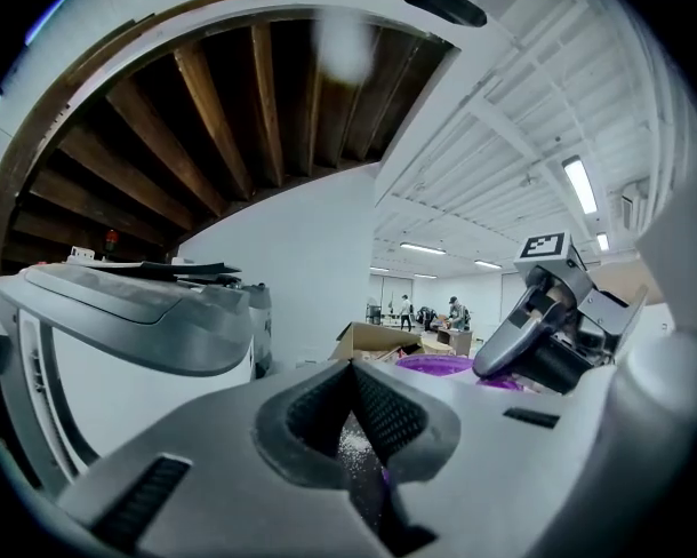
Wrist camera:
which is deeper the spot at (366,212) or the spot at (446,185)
The spot at (446,185) lies farther out.

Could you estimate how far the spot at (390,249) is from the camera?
It's 4.01 m away.

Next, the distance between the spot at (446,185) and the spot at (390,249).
It's about 2.19 m.

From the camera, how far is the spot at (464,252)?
It's roughly 3.87 m from the lens.

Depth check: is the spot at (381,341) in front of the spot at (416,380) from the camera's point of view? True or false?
false

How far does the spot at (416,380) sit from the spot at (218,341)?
Looks like 0.28 m.

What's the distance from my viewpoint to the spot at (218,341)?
It's roughly 0.22 m from the lens.

